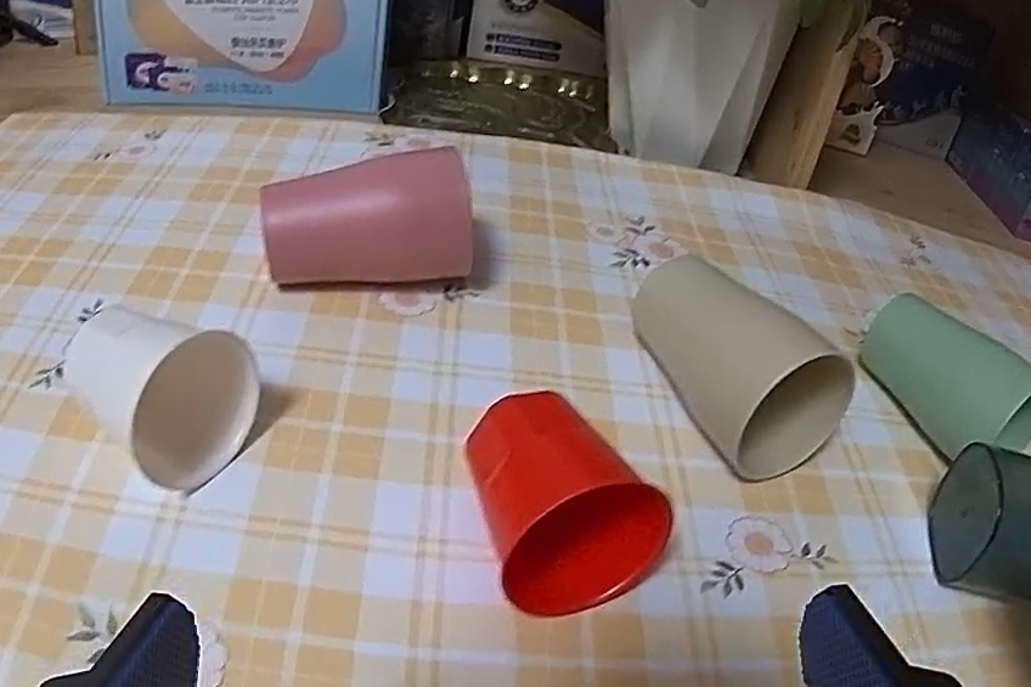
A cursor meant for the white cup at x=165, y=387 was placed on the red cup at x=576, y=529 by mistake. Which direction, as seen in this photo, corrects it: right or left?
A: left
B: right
A: left
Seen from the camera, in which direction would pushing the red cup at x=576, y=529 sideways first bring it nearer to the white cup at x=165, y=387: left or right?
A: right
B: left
B: left
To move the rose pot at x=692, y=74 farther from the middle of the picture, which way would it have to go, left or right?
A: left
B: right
B: right
